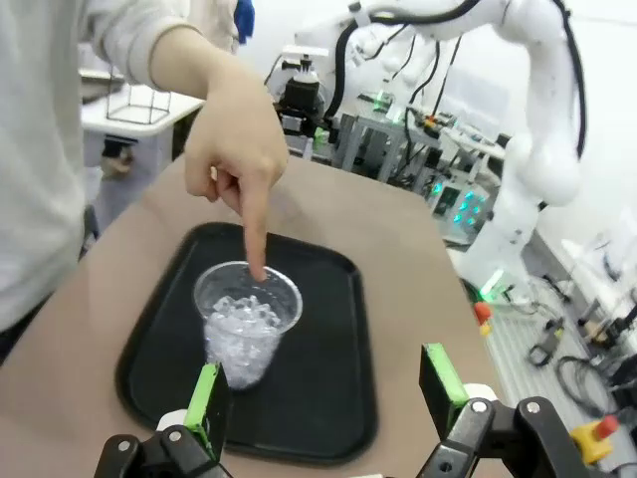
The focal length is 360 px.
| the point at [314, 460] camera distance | 30.0 centimeters. |
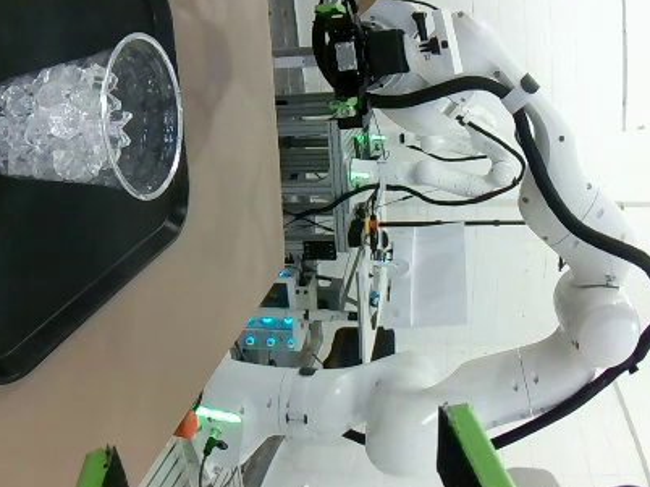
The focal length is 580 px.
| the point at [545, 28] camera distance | 350.3 centimeters. |
